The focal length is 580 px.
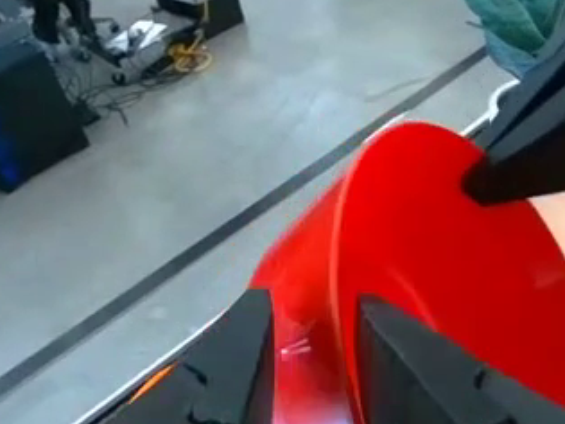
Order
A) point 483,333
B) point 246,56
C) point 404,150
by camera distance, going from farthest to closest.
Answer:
point 246,56
point 483,333
point 404,150

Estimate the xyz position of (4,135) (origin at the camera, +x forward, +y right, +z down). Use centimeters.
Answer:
(243.6, -118.7, -32.6)

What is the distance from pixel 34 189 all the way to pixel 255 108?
3.418 ft

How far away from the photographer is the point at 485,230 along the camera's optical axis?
18.0 centimetres

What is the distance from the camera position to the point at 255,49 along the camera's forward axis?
3139 millimetres

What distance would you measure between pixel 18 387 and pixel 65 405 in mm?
197

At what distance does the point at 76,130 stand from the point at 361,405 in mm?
2749

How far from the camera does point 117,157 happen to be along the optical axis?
2.568 meters

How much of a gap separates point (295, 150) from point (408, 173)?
216.8 centimetres

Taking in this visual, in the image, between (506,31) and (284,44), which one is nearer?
(506,31)

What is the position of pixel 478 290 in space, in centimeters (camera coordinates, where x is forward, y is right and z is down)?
(18.3, 6.1, 2.4)

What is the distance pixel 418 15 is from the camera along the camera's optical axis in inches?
119.65

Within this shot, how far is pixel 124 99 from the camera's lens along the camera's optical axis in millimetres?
3017

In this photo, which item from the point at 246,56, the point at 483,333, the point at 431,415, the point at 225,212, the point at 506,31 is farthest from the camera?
the point at 246,56

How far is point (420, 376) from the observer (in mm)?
73

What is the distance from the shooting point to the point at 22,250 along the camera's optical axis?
2.190m

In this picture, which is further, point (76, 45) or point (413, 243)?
point (76, 45)

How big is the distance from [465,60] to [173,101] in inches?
54.57

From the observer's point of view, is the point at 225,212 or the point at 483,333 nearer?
the point at 483,333

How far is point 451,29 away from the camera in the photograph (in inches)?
111.53

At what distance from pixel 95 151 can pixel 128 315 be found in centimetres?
111.5

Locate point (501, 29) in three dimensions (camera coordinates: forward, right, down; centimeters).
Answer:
(49.0, 18.3, -15.2)

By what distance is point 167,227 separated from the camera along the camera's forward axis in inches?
82.83
